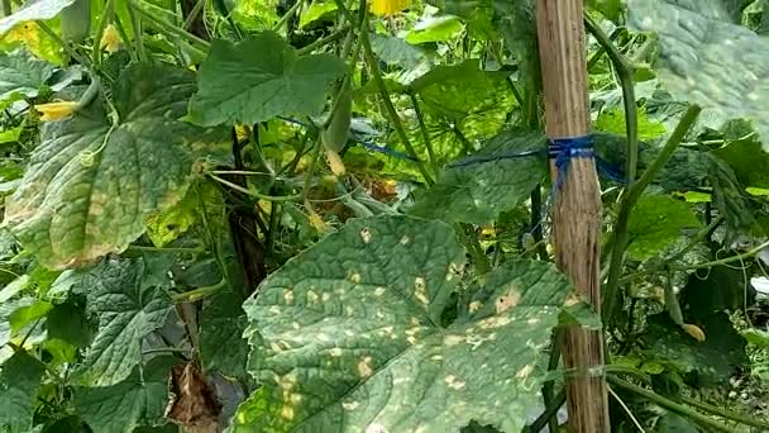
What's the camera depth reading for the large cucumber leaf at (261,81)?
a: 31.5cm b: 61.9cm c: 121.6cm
c

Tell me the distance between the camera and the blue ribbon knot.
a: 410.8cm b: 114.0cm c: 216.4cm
b

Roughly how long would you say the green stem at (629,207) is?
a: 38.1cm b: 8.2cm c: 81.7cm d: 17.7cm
d

